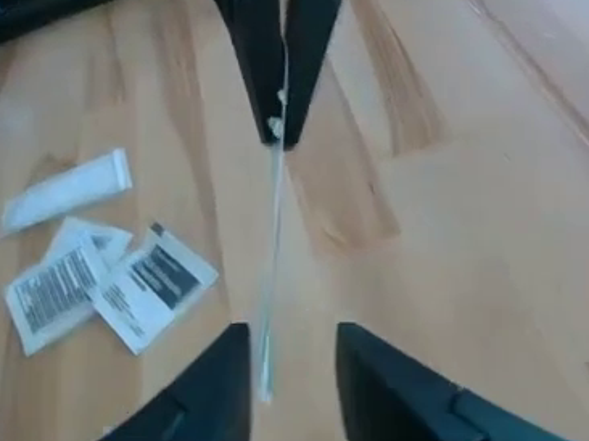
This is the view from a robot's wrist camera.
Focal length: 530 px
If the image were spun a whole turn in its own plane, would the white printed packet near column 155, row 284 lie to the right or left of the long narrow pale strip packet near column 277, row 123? left
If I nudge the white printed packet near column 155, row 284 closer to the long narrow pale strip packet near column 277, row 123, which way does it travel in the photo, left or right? right
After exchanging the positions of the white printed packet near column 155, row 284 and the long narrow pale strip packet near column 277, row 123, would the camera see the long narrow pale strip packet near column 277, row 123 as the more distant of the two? yes
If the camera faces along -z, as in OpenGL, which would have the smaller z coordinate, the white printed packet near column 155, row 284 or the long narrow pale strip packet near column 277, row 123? the white printed packet
